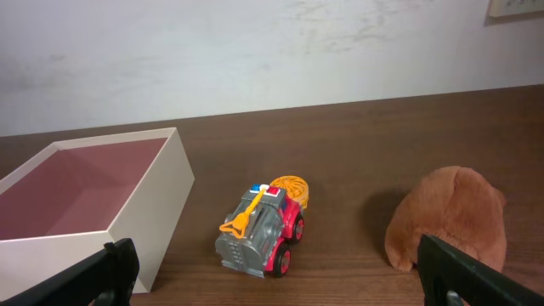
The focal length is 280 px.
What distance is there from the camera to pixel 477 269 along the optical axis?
7.0 cm

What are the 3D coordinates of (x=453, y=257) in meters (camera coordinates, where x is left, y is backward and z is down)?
(-0.052, -0.077, 0.030)

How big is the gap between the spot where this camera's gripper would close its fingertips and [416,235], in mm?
195

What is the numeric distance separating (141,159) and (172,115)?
0.270 metres

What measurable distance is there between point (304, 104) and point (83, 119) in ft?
1.795

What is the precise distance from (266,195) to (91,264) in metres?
0.206

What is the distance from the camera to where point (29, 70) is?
625mm

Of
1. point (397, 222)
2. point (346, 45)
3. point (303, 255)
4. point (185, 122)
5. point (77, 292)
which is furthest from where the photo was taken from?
point (185, 122)

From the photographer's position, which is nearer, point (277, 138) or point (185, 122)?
point (277, 138)

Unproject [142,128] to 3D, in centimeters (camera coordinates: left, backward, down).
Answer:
(29.6, -63.9, -5.4)

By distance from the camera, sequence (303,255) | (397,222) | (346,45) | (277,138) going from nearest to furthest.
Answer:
1. (397,222)
2. (303,255)
3. (277,138)
4. (346,45)

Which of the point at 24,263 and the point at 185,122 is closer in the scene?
the point at 24,263

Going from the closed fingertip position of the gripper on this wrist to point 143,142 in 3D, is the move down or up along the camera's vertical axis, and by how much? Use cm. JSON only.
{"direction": "up", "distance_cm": 4.9}

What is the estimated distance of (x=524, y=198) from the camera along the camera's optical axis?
1.039 feet

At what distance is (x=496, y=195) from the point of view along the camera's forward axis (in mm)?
224

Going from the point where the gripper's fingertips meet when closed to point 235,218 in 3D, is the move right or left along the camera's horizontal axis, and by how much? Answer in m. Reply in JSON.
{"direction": "left", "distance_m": 0.031}

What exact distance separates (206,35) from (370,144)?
1.279 feet

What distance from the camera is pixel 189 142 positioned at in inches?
21.59

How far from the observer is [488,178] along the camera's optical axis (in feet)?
1.153

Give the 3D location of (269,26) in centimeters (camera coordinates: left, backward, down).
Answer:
(0.1, -55.2, -25.1)

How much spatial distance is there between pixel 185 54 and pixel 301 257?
487 millimetres

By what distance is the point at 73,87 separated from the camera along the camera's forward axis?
0.641m

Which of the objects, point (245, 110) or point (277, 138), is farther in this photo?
point (245, 110)

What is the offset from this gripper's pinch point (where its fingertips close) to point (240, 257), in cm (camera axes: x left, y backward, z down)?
(2.6, -15.0, 5.9)

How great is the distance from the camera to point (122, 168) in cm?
42.6

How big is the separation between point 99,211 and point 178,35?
0.375 meters

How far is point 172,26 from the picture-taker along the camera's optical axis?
562 mm
